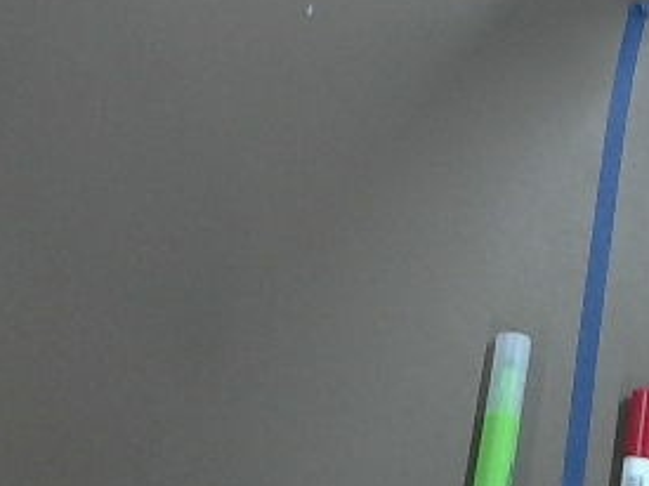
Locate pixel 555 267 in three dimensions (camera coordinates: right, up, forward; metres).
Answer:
(0.107, -0.012, 0.501)

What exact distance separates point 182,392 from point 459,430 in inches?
4.49

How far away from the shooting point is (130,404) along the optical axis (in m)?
0.449

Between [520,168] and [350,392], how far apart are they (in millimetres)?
139

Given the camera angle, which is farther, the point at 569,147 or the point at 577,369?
the point at 569,147

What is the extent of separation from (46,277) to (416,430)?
16.3cm

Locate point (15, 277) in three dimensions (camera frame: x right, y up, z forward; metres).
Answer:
(-0.122, -0.013, 0.463)

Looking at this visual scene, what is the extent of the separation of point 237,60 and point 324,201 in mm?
82

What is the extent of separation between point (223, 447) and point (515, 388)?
0.124 meters

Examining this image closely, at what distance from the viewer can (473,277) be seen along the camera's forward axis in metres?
0.493

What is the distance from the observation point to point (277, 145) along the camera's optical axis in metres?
0.505

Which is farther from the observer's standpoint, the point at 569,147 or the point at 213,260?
the point at 569,147

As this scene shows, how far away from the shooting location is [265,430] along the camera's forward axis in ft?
1.487

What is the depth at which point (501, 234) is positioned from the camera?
50.4cm

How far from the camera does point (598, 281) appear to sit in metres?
0.502

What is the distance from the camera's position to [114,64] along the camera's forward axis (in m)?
0.509

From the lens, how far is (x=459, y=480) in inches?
17.96

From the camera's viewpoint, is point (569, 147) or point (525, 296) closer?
point (525, 296)

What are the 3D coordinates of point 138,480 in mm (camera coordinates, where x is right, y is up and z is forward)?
(-69, -89, 439)

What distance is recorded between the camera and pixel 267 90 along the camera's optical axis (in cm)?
51.6

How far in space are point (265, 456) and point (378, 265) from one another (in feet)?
0.316
